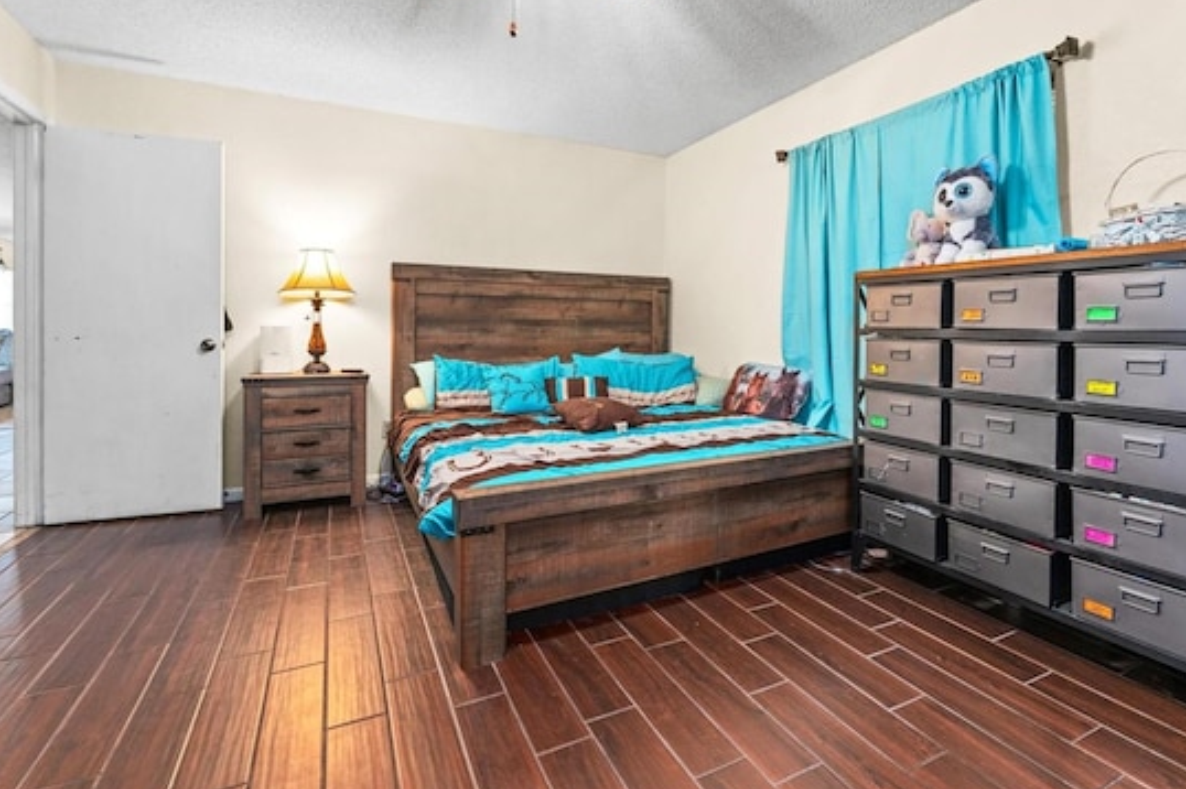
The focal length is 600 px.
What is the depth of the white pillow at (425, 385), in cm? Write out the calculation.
Edges: (422, 361), (431, 406)
Physical size ≈ 29.8 cm
Size in pixels = √((431 − 422)² + (406 − 361)²) = 46 px
Depth = focal length × physical size / size in pixels = 600 × 29.8 / 46 = 388.7 cm
